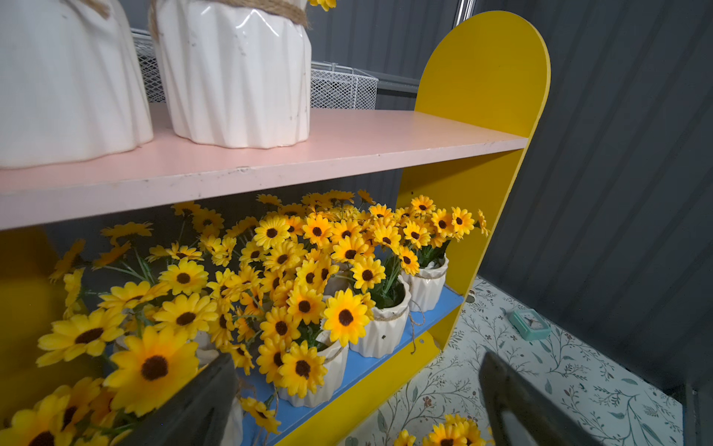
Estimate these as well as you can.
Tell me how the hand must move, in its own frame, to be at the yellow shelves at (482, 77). Right by 7.1 inches, then up by 3.9 inches, then forward by 13.6 inches.
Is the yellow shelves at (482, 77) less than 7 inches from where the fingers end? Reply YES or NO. NO.
